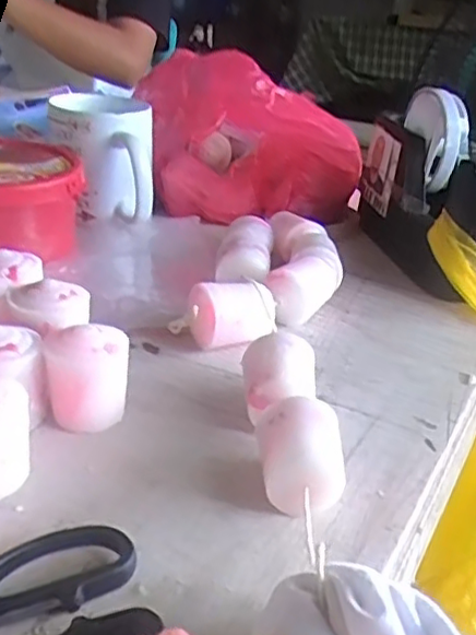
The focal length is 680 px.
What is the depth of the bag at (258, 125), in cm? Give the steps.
Endpoints: (152, 145), (360, 147)
Physical size ≈ 19.8 cm
Apparent size = √((360 - 152)² + (147 - 145)²) = 208 px
Depth = focal length · physical size / apparent size = 680 · 19.8 / 208 = 64.7 cm
